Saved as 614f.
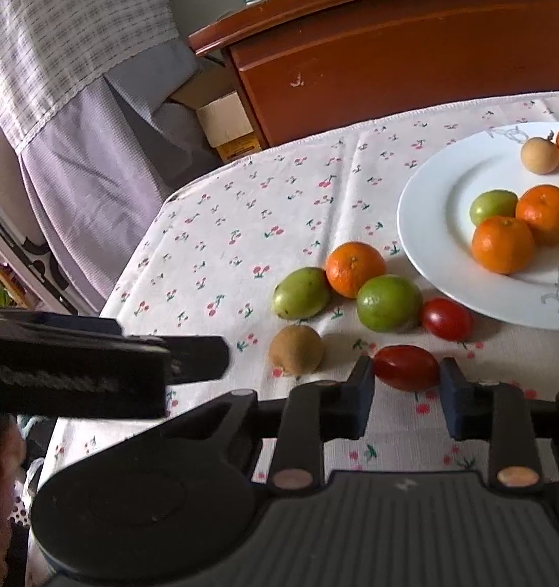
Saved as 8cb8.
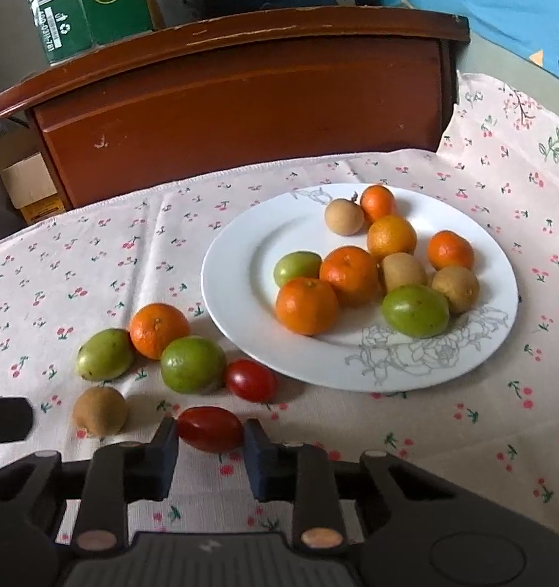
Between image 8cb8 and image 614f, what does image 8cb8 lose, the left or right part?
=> left
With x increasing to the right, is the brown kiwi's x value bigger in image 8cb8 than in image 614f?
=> no
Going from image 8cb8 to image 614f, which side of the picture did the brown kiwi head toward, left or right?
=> right
